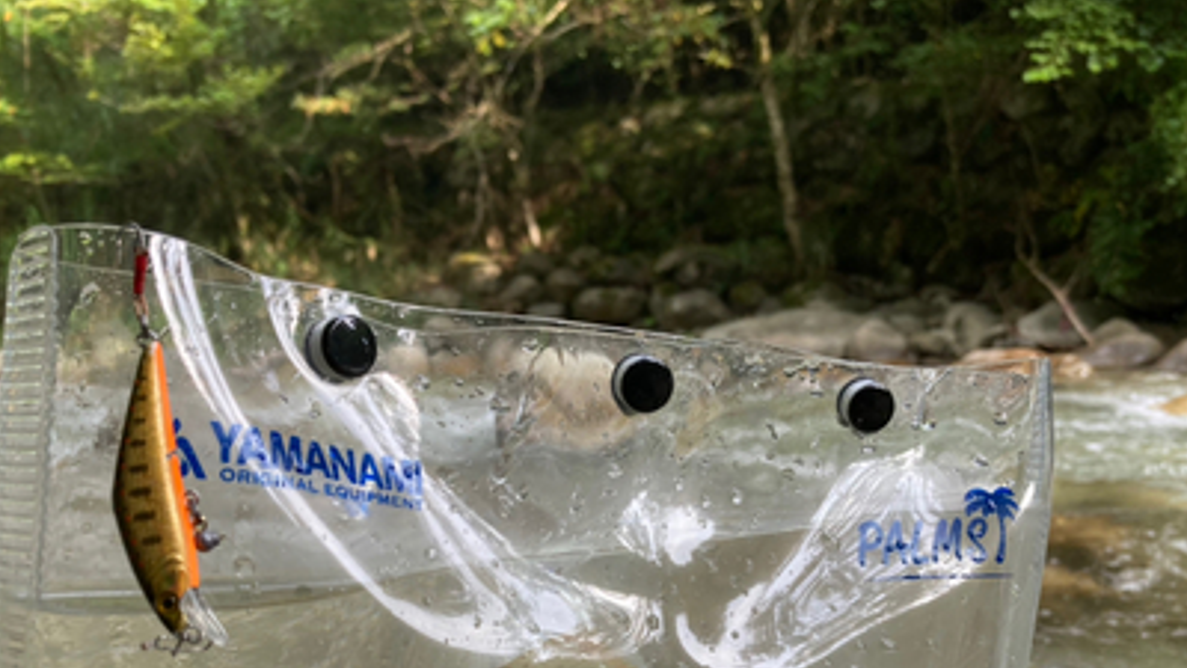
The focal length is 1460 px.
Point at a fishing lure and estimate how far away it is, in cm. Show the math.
Location: (161, 494)
Opposite edges: (140, 233), (182, 645)
Size in pixels = √((182 − 140)² + (645 − 233)²) = 414 px
True size ≈ 7.2 cm
Depth = focal length × true size / size in pixels = 1460 × 7.2 / 414 = 25.4 cm
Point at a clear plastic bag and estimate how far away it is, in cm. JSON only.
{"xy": [476, 627], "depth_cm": 29.6}
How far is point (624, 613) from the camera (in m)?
0.31
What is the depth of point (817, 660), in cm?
33.4
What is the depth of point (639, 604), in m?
0.32
